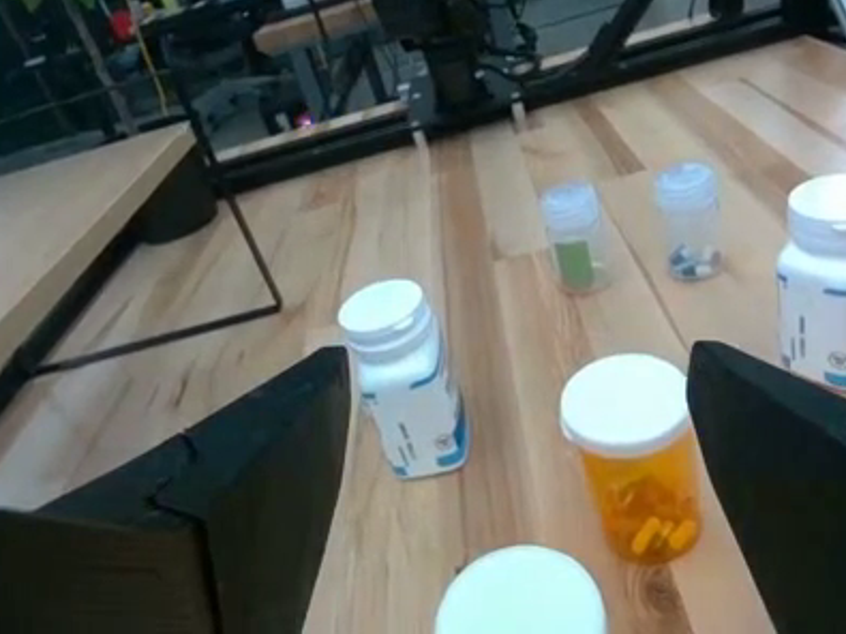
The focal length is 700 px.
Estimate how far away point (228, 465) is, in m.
0.07
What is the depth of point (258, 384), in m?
0.43
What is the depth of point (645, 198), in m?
0.50
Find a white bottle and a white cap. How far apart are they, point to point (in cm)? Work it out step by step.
White bottle: at (844, 255), depth ≈ 26.9 cm
White cap: at (525, 592), depth ≈ 18.2 cm
Gap across the image ≈ 16.1 cm
Depth gap = 26.9 - 18.2 = 8.7 cm
Total distance = √(gap across the image² + depth gap²) = √(16.1² + 8.7²) = 18.3 cm
